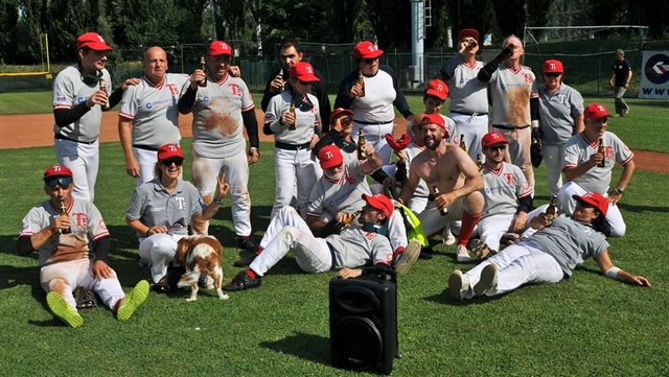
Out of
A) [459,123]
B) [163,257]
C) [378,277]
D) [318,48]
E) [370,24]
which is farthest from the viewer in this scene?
[370,24]

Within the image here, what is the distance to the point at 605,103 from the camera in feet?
84.1

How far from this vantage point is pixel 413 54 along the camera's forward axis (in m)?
37.2

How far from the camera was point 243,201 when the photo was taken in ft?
25.0

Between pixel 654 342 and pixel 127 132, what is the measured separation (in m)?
5.19

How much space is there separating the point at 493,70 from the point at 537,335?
4425 mm

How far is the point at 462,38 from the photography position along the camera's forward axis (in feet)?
28.8

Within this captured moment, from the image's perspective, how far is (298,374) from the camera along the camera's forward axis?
4355mm

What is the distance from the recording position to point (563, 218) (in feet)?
20.7

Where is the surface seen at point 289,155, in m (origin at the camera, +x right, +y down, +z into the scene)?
(-0.51, -0.37, 7.71)

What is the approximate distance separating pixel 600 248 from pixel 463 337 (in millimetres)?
1956

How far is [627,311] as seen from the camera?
539 cm

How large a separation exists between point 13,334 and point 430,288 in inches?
134

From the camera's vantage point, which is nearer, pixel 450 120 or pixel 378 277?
pixel 378 277

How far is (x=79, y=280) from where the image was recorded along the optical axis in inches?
233

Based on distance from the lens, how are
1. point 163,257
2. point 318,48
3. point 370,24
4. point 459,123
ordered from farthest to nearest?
point 370,24 → point 318,48 → point 459,123 → point 163,257

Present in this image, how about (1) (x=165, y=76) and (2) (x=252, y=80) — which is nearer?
(1) (x=165, y=76)

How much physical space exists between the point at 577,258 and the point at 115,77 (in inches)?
1815

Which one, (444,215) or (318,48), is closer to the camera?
(444,215)

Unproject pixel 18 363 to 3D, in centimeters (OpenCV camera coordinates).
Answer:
(-213, 118, 464)

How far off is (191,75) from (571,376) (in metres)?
4.52

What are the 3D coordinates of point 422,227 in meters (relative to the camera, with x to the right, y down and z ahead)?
(0.96, 0.42, 7.50)

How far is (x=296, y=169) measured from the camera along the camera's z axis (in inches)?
308
